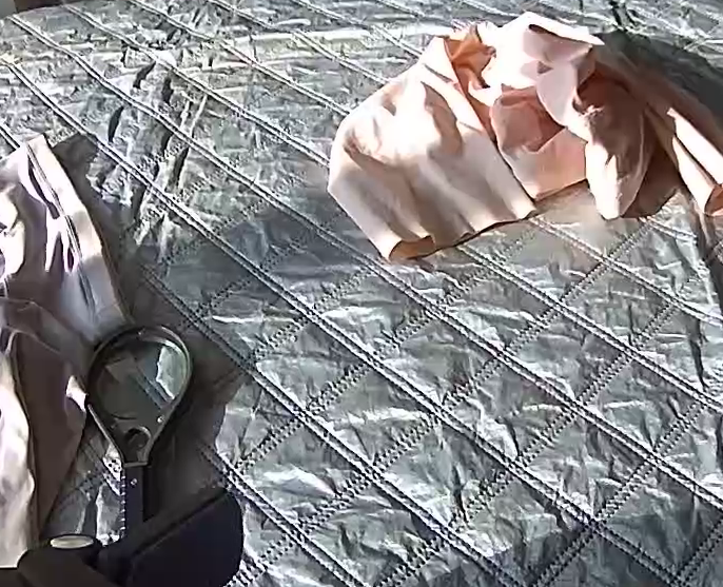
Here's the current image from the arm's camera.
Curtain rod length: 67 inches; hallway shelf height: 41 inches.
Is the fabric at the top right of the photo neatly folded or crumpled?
Crumpled
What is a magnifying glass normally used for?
It is used to make small things look bigger.
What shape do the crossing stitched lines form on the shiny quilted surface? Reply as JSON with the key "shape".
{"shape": "diamond"}
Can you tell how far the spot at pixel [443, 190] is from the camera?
About 402 mm
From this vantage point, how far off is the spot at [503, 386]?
About 325 mm
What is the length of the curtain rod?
67 inches
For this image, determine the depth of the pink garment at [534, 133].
About 410 mm
